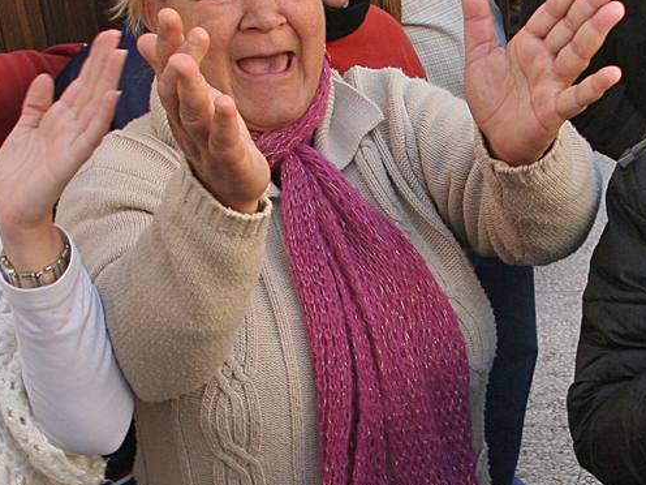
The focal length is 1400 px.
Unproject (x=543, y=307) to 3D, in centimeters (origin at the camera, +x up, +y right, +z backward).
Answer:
(-24, 82, -520)

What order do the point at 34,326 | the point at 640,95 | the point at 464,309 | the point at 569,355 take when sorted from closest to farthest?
the point at 34,326
the point at 464,309
the point at 640,95
the point at 569,355

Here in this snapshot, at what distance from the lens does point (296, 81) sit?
86.1 inches

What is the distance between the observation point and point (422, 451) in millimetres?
2088

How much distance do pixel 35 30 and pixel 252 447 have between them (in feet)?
6.39

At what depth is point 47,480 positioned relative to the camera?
6.22 ft

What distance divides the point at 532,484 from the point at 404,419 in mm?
2013

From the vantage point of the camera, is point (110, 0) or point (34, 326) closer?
point (34, 326)

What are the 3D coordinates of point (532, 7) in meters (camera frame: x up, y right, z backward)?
(0.66, 0.59, -3.93)

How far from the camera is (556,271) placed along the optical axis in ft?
18.3

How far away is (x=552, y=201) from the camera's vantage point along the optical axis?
199 cm

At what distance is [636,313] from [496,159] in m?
0.29

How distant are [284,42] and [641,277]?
66 cm

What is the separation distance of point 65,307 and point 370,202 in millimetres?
555

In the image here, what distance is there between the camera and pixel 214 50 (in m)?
2.15

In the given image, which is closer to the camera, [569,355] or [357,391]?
[357,391]

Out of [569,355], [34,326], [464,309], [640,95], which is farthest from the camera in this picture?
[569,355]

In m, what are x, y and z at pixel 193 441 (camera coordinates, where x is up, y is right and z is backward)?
(-0.29, -0.19, -2.04)

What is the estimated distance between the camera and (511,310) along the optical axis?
3167mm

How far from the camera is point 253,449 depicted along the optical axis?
2.03m

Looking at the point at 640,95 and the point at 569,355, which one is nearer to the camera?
the point at 640,95

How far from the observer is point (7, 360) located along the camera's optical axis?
1872 millimetres

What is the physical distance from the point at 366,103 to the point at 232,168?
0.51 m
